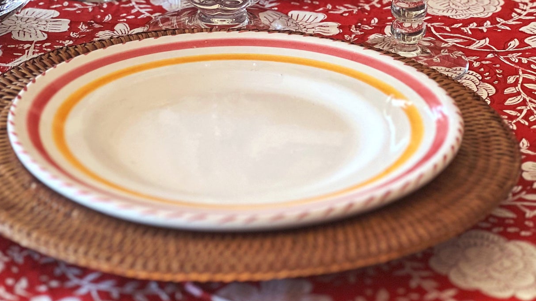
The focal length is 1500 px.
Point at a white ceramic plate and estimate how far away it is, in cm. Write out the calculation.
Location: (233, 130)
Edge pixels: (8, 130), (461, 130)
Span in the image = 461 - 8 = 453 px
Real span ~ 26.4 cm
Distance from the camera = focal length * real span / span in the image = 1500 * 26.4 / 453 = 87.4 cm
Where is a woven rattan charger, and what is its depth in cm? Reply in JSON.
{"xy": [216, 252], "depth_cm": 76.3}
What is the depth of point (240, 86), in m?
0.926
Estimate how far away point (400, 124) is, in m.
0.867
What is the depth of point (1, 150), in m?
0.840
